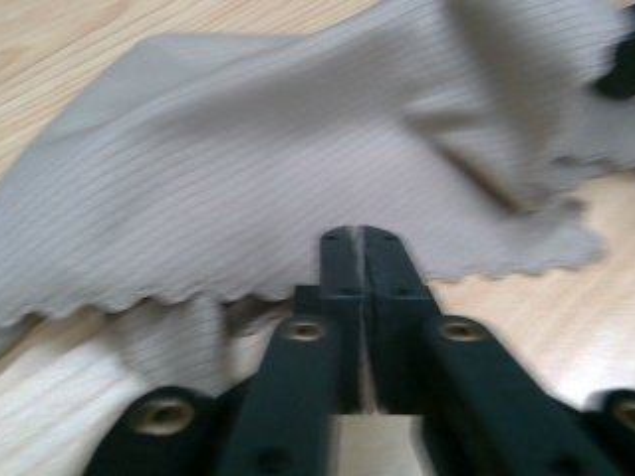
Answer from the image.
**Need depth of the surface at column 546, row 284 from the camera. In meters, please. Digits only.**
0.133

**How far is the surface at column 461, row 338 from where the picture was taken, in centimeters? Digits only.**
6.9

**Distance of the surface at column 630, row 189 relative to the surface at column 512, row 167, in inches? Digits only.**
2.4

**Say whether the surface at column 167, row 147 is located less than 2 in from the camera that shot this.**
no

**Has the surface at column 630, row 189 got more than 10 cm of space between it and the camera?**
yes

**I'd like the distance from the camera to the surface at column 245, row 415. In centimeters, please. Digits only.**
5.4

